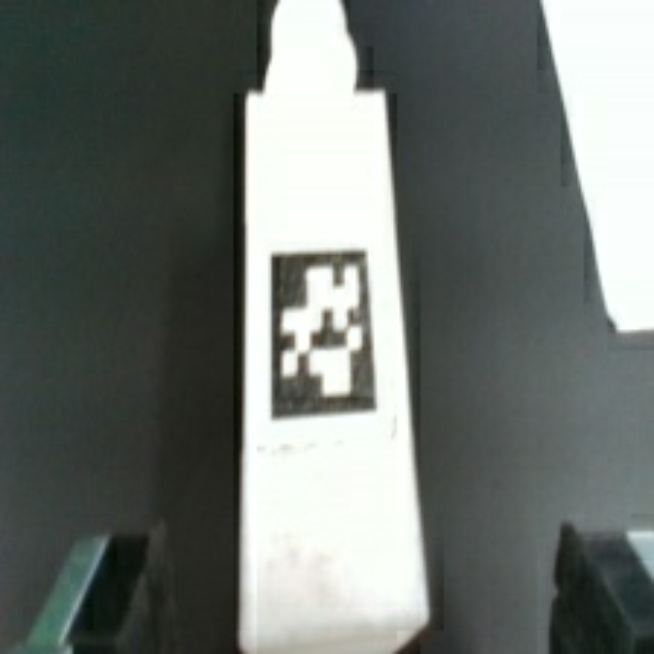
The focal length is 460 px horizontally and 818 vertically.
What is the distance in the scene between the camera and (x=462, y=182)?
0.446 feet

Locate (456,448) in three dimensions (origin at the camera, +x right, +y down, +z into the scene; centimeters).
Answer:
(3.1, 1.8, 11.4)

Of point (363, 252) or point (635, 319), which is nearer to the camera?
point (363, 252)

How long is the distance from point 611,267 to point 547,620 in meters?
0.06

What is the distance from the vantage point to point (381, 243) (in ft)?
0.31

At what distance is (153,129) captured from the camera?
0.438ft

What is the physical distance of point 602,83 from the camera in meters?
0.15

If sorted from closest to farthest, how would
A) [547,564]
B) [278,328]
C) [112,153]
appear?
[278,328] < [547,564] < [112,153]

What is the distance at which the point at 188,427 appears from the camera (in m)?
0.11

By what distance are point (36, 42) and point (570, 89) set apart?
166 mm

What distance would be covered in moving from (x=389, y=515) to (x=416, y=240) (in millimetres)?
61

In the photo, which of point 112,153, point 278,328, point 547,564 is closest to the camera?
point 278,328

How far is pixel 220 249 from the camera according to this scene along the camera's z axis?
0.409ft

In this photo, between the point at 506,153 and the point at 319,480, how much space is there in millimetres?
93

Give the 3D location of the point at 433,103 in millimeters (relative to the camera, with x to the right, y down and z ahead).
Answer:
(32, -38, 143)

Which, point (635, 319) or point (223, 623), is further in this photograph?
point (635, 319)

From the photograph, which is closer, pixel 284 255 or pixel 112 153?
pixel 284 255

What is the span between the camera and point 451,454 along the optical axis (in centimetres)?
11.4

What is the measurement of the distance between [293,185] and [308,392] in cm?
2.6

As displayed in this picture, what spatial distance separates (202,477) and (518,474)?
0.08 metres

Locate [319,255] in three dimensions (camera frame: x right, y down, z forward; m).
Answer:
(-0.002, -0.007, 0.091)

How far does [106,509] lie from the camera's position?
10.5cm

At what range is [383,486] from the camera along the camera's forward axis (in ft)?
0.26
